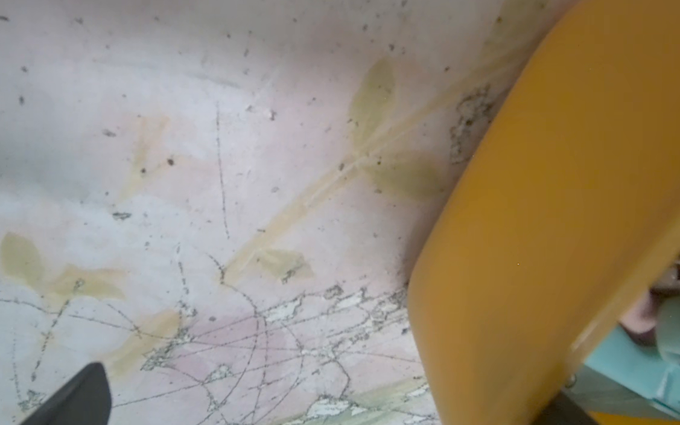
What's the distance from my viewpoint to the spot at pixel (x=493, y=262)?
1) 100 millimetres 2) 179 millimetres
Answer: 1
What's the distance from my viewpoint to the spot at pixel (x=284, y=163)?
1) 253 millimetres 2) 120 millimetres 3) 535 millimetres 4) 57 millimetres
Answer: 2
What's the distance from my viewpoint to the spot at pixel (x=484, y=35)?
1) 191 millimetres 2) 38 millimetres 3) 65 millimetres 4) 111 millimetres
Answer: 4
